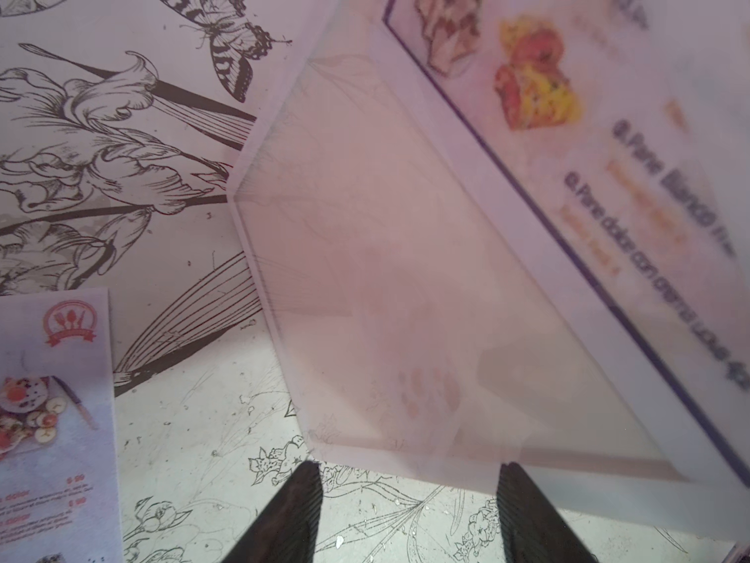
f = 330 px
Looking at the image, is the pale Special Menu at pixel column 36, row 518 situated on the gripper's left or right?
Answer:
Left.
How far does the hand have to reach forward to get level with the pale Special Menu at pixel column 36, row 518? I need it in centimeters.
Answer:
About 3.1 centimeters.
